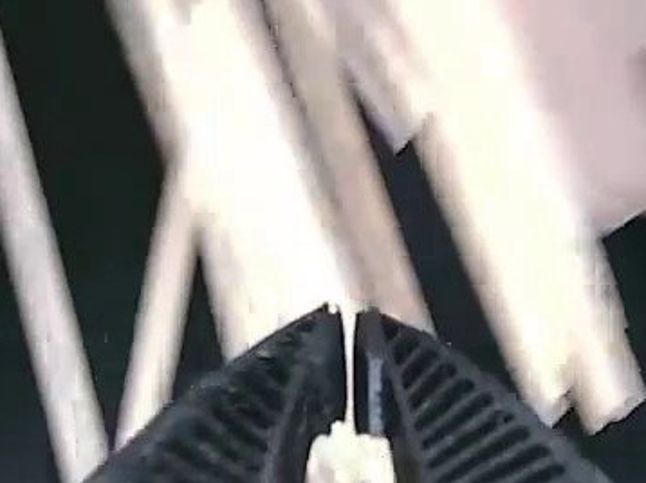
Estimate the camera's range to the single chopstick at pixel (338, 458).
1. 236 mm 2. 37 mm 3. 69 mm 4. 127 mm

1

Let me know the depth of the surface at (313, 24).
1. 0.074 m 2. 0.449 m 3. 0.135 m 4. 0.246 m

4

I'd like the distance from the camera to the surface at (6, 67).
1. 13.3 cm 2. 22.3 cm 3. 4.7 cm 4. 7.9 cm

2

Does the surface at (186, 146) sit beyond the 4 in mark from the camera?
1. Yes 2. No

1

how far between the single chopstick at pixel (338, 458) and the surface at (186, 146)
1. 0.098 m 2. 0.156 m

1

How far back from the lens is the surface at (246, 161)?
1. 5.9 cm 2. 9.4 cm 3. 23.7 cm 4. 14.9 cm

3

